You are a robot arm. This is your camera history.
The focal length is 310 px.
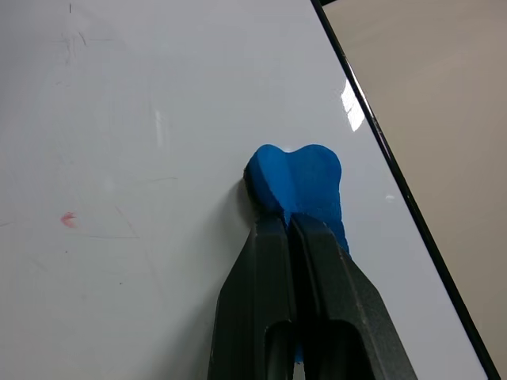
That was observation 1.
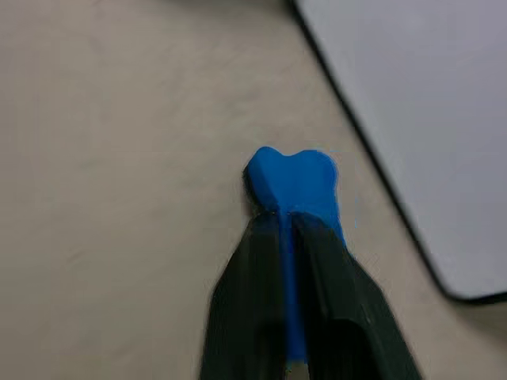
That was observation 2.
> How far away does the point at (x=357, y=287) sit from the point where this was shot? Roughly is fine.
64 mm
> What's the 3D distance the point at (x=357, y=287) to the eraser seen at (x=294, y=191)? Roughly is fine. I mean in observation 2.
53 mm
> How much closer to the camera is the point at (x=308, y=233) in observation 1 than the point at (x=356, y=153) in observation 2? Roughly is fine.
91 mm
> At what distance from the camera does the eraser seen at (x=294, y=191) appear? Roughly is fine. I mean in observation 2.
113 mm
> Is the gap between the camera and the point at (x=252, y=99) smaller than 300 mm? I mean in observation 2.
yep
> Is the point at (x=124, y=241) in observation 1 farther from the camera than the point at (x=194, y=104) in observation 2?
nope
